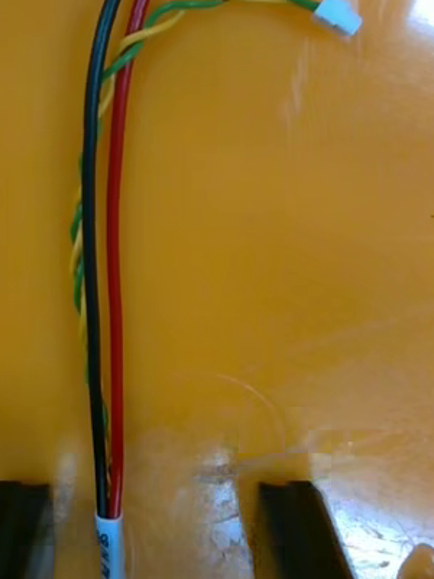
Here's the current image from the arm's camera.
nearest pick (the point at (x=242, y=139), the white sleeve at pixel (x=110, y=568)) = the point at (x=242, y=139)
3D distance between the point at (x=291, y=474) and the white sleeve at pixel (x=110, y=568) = 37 mm
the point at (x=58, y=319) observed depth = 90 mm
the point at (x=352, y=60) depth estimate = 80 mm
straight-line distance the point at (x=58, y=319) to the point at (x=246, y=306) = 30 mm
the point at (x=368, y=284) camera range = 94 mm
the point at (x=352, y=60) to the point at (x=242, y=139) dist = 19 mm
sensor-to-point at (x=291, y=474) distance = 107 mm
